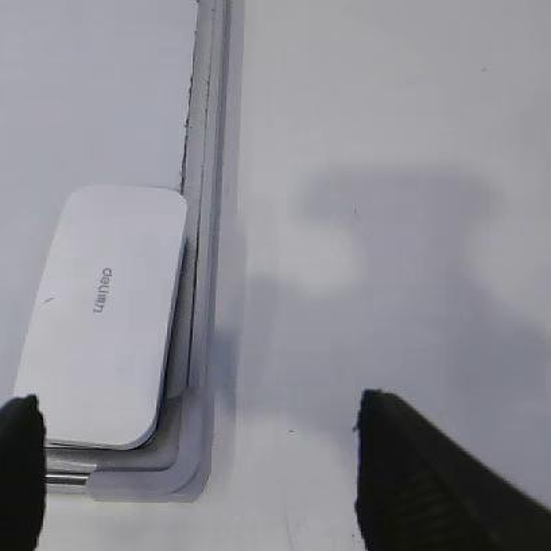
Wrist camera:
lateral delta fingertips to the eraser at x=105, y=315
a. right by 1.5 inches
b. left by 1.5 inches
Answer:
b
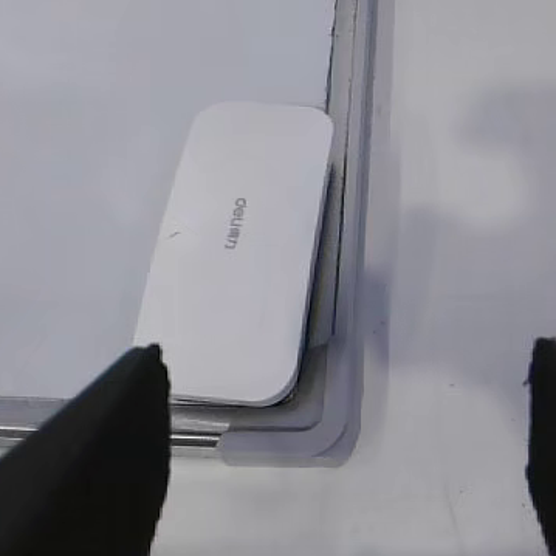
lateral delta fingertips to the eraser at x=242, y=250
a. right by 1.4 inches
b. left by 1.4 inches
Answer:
b
